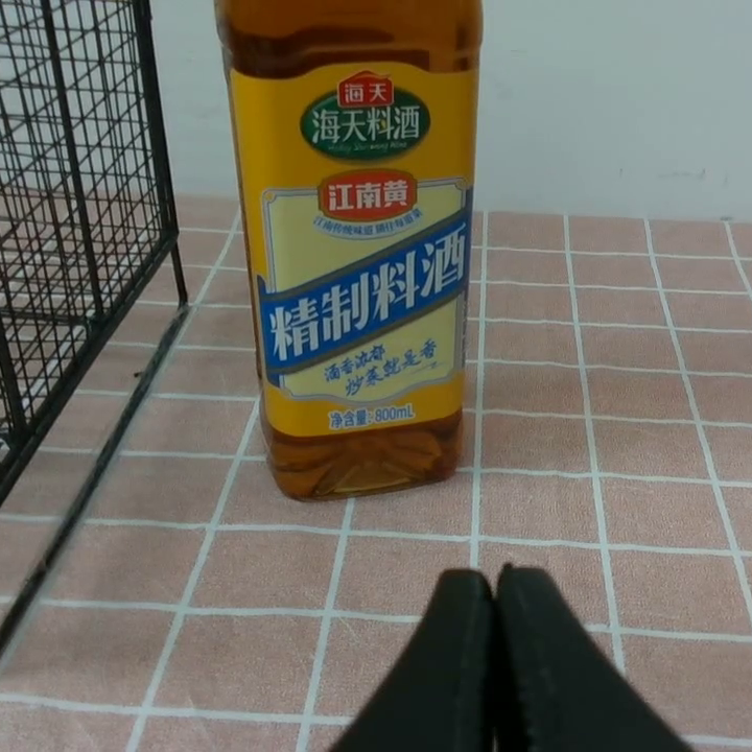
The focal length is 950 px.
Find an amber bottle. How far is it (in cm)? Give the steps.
Location: (356, 291)
Opposite edges: (245, 249), (470, 249)
Size in the image = 470 - 245 = 225 px
Physical size: about 8.5 cm
Distance = focal length * physical size / size in the image = 950 * 8.5 / 225 = 35.9 cm
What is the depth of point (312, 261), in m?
0.351
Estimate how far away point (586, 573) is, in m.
0.406
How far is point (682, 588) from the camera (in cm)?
40.2
